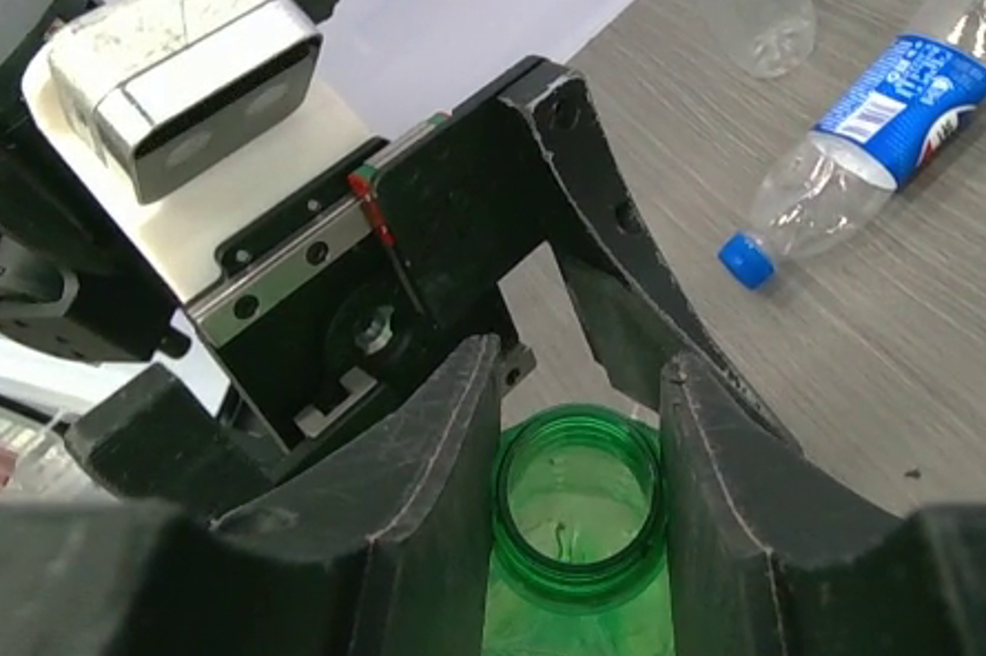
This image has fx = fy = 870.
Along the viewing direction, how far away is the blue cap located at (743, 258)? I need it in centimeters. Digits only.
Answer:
48.3
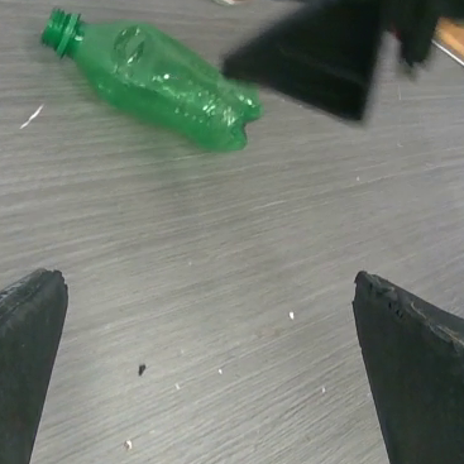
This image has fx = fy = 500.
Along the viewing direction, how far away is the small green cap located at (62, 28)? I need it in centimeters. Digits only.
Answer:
31.9
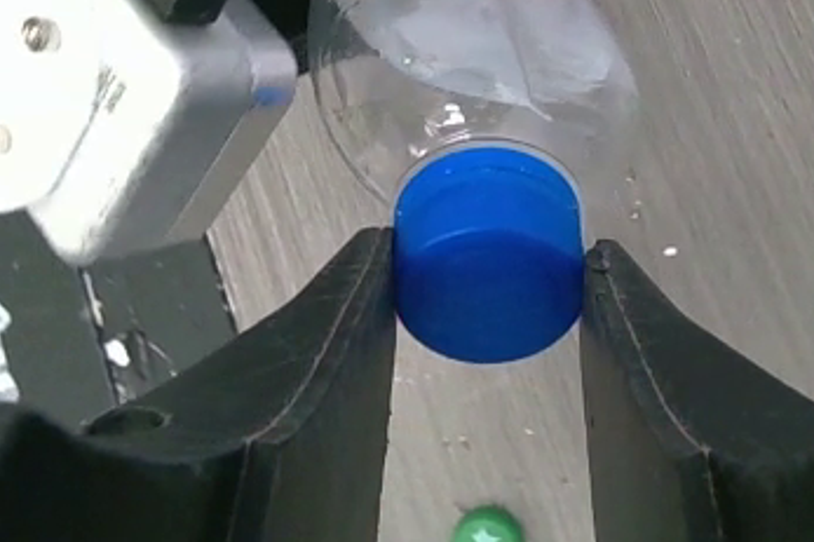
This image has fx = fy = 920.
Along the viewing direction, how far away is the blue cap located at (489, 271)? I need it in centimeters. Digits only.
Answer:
13.3
